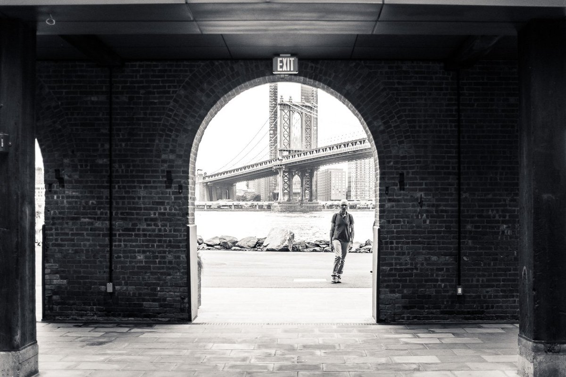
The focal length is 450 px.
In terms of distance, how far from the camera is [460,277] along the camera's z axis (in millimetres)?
5723

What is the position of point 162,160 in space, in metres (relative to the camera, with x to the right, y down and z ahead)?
(-1.58, -0.37, 5.86)

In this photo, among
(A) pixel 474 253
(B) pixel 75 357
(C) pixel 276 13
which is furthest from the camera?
(A) pixel 474 253

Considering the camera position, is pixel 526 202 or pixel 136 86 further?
pixel 136 86

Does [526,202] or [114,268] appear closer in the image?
[526,202]

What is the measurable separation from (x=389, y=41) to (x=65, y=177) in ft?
14.6

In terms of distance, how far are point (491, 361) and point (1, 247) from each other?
14.8 feet

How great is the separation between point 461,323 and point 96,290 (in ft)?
15.4

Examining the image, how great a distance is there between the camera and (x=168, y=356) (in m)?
4.45

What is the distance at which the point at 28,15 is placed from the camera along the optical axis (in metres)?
3.64

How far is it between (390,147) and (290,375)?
3.18 meters

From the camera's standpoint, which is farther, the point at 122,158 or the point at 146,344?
the point at 122,158

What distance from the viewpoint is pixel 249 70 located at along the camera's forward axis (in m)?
5.91

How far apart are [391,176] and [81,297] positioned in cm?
432

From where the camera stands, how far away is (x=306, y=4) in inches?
132

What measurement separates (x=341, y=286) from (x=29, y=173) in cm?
585

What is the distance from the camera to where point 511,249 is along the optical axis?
19.0ft

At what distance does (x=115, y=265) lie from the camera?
579 cm

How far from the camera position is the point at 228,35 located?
5016 millimetres

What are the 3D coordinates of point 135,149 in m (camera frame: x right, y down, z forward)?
(-1.94, -0.52, 5.86)

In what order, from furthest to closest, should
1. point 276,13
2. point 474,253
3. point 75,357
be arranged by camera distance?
point 474,253 > point 75,357 > point 276,13

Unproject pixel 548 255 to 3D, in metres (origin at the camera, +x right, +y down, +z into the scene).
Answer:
(2.20, 0.55, 3.69)

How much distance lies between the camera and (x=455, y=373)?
395cm
